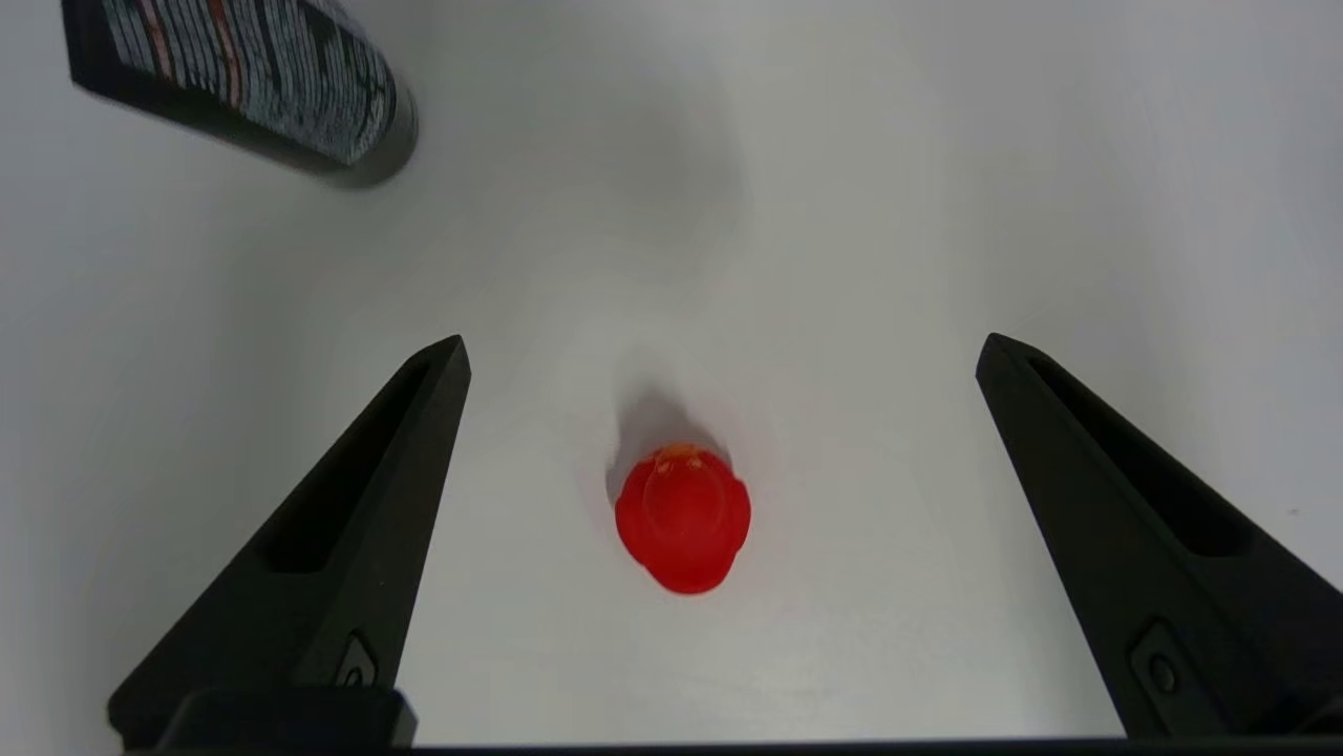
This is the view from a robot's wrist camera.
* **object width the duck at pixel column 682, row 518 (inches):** 1.9
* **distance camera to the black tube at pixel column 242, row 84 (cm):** 14.3
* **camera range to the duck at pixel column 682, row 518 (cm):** 21.3
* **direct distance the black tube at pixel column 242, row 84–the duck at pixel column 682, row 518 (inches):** 6.2
